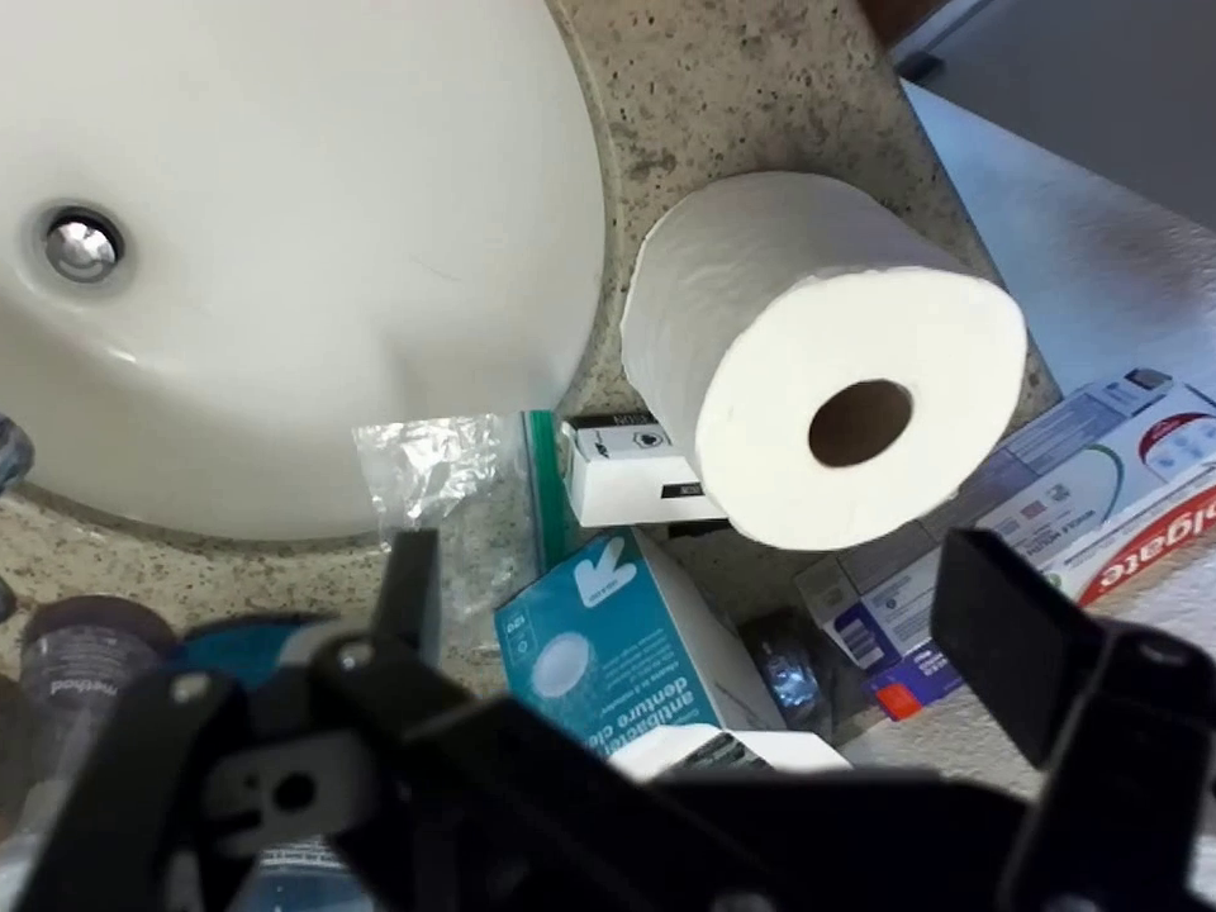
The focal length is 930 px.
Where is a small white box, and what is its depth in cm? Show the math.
Pixel: (630, 483)
Edges: (639, 413), (646, 522)
Span in the image = sqrt((646 - 639)^2 + (522 - 413)^2) = 109 px
Real span: about 5.6 cm
Depth = focal length * real span / span in the image = 930 * 5.6 / 109 = 47.8 cm
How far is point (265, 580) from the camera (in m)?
0.515
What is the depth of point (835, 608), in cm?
55.1
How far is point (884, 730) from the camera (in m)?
0.545
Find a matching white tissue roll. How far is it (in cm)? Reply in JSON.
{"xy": [826, 350], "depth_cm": 34.4}
